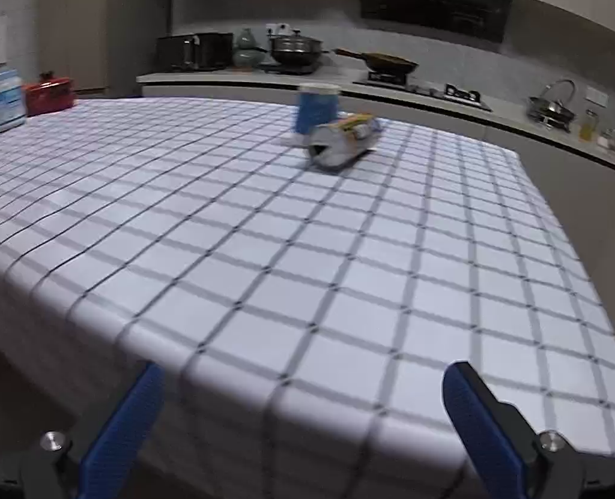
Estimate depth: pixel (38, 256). Roughly 21.2 centimetres.
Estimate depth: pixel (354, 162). Roughly 42.8 centimetres.
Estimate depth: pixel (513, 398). Roughly 15.0 centimetres.
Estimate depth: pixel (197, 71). Roughly 201.3 centimetres.
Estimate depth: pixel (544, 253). Roughly 28.7 centimetres.
